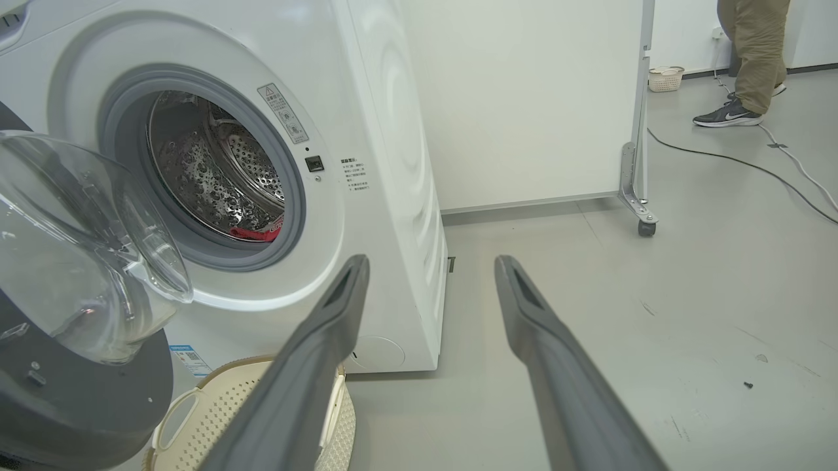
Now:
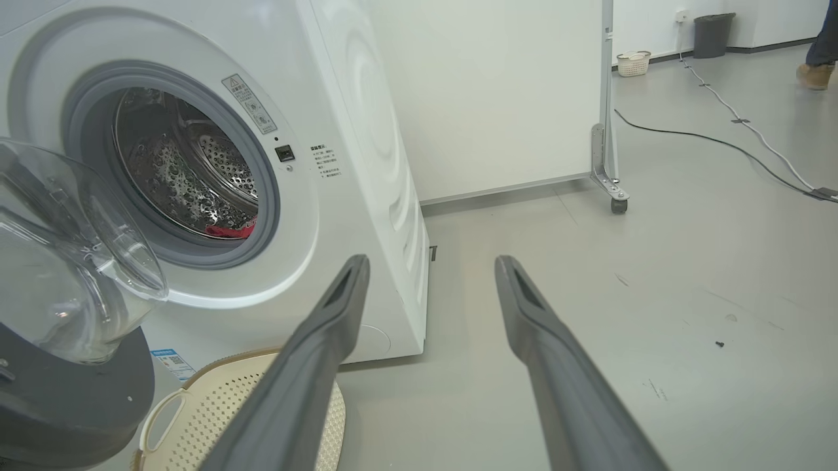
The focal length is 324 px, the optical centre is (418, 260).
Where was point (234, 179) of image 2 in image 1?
[260, 179]
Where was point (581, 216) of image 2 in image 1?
[606, 236]
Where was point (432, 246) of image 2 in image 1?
[450, 257]
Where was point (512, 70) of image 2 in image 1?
[544, 84]
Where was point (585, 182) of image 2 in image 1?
[612, 201]
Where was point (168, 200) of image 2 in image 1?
[195, 197]
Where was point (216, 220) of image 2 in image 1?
[240, 219]
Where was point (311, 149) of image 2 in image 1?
[342, 162]
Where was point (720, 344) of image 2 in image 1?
[748, 385]
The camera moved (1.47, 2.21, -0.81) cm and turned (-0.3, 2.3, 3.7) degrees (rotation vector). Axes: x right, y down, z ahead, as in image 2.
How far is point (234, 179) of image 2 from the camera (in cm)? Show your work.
Match in image 1: (260, 179)
Lens distortion: small
Without the rotation = (260, 179) rotated by (0.3, -2.3, -3.7) degrees = (238, 186)
Disparity in y = 186 - 179 = 7 px, too small to triangulate
Depth by eye ~ 70.6 cm
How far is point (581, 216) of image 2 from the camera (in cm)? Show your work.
Match in image 1: (606, 236)
Lens distortion: small
Without the rotation = (606, 236) rotated by (0.3, -2.3, -3.7) degrees = (587, 223)
Disparity in y = 223 - 216 = 7 px, too small to triangulate
Depth by eye ~ 98.1 cm
